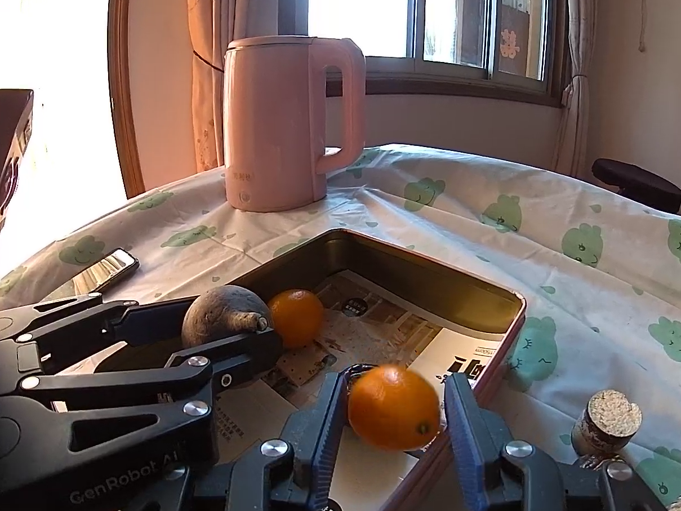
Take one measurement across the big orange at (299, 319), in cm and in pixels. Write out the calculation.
True span ≈ 3.5 cm
Edge pixels: (285, 290), (310, 342)
Span in the image = √((310 − 285)² + (342 − 290)²) = 58 px
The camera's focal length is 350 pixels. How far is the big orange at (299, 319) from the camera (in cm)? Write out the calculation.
Depth = focal length × true span ÷ span in the image = 350 × 3.5 ÷ 58 = 21.1 cm
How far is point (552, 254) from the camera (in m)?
0.307
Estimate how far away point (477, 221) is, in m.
0.350
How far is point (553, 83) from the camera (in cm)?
173.2
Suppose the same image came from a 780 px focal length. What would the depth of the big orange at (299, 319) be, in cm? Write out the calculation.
Depth = focal length × true span ÷ span in the image = 780 × 3.5 ÷ 58 = 47.1 cm
